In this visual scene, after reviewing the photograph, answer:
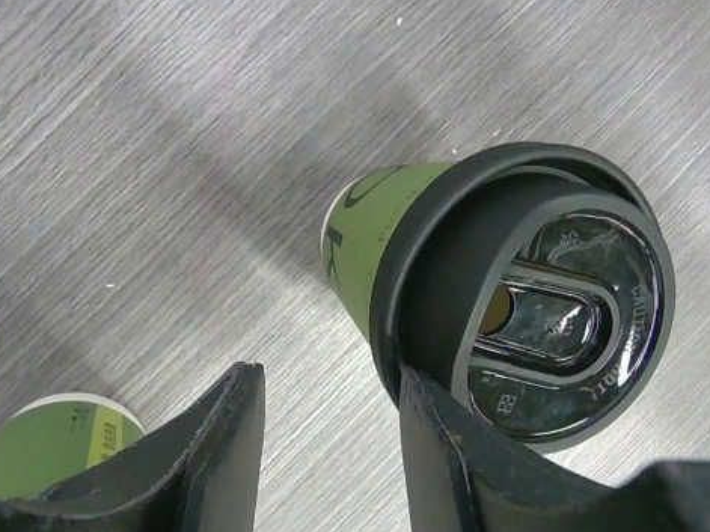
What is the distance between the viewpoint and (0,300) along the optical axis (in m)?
0.216

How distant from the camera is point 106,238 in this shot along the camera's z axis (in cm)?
22.3

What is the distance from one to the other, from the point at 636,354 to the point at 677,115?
18.8cm

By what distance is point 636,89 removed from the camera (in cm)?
28.4

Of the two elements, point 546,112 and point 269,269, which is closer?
point 269,269

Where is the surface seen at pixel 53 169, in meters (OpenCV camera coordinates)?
(-0.109, -0.035, 0.213)

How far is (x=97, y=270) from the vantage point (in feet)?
0.737

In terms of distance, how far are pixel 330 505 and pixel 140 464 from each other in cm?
21.8

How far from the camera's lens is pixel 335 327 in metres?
0.261

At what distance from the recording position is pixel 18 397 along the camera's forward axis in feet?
0.737

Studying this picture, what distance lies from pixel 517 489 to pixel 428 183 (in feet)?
0.325

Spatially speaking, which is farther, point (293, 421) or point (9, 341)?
point (293, 421)

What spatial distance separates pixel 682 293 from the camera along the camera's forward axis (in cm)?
32.2

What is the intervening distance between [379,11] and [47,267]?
0.529ft

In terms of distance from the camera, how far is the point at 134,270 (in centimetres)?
22.9

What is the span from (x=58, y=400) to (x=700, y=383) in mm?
338

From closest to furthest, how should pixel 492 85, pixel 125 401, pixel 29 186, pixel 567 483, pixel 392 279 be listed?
pixel 567 483 < pixel 392 279 < pixel 29 186 < pixel 125 401 < pixel 492 85

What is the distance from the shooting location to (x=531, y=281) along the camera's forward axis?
0.145 meters

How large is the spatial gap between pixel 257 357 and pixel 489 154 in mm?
145

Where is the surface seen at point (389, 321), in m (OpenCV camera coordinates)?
(0.008, 0.014, 0.144)

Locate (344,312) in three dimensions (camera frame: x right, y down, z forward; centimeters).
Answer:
(-0.5, 2.1, 26.1)

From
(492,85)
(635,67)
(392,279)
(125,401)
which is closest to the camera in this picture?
(392,279)

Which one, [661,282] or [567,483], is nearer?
[567,483]
